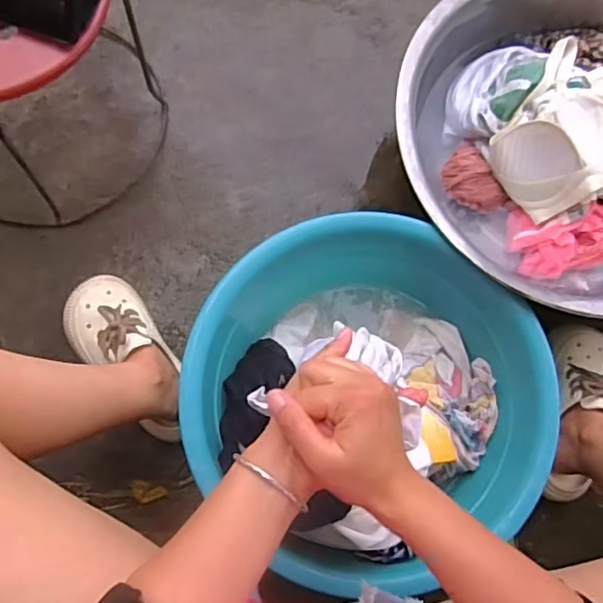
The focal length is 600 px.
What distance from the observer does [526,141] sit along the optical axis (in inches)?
32.89

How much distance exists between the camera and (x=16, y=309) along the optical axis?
85.7 centimetres

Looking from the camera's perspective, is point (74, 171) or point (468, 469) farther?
point (74, 171)

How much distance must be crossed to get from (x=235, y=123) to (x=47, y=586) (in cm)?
72.6

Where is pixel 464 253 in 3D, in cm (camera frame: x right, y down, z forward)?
(20.2, -5.7, 74.5)

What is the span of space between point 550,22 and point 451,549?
0.866 meters

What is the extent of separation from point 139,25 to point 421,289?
606mm

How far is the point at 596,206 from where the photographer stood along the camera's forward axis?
0.854m

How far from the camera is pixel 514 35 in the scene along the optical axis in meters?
0.951

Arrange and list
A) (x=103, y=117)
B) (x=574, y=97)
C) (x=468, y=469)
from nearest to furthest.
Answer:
(x=468, y=469) < (x=574, y=97) < (x=103, y=117)

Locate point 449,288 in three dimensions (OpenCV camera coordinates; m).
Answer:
(0.195, -0.015, 0.789)

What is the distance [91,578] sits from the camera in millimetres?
431

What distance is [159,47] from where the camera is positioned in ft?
3.189

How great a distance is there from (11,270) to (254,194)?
1.204 ft

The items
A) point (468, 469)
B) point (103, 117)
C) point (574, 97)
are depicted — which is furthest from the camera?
point (103, 117)

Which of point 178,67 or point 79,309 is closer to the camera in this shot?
point 79,309

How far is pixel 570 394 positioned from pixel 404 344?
0.233m

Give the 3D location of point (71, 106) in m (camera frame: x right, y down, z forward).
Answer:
(-0.350, -0.294, 0.945)

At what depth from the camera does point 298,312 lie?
0.851 m

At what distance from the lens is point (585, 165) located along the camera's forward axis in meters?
0.796

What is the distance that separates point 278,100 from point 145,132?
0.211 metres

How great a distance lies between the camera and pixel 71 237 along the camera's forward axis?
886 millimetres
